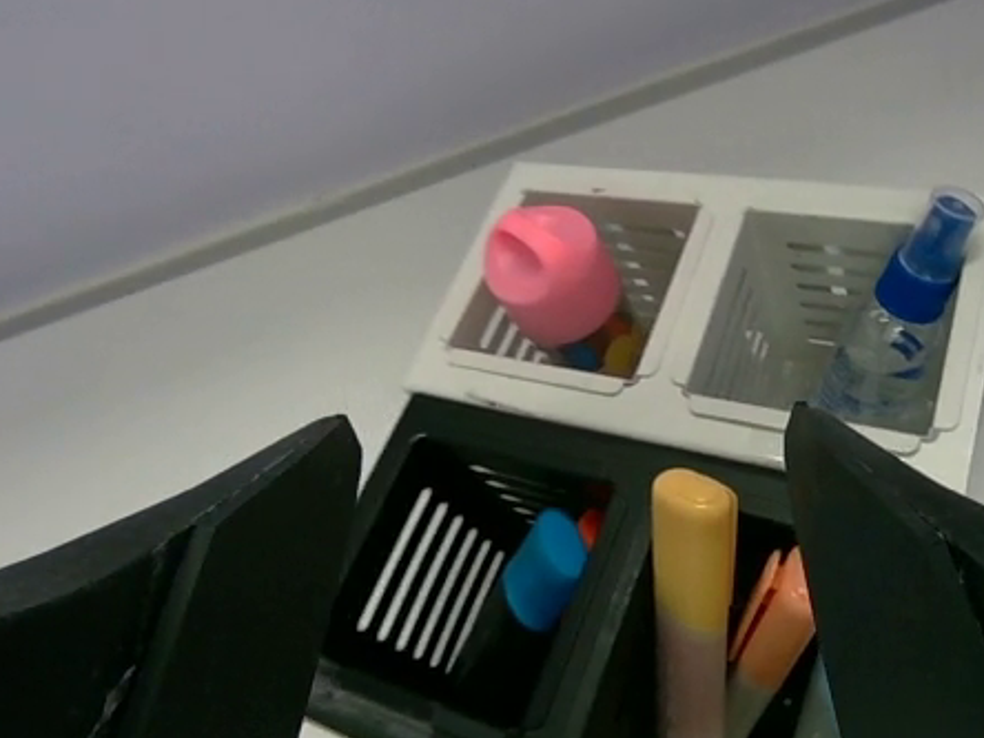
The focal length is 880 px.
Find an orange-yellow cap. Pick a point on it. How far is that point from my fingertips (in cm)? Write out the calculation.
Where the fingertips would meet: pixel (569, 432), depth ≈ 14.9 cm
Orange-yellow cap: pixel (692, 506), depth ≈ 22.7 cm
Forward = object depth - fingertip depth = 22.7 - 14.9 = 7.8 cm
Right of the fingertips ≈ 2.9 cm
Down from the fingertips ≈ 2.9 cm
Straight-line distance = √(forward² + right² + down²) = √(7.8² + 2.9² + 2.9²) = 8.8 cm
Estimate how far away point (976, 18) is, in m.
0.526
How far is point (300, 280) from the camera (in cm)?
56.4
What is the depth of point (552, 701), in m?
0.234
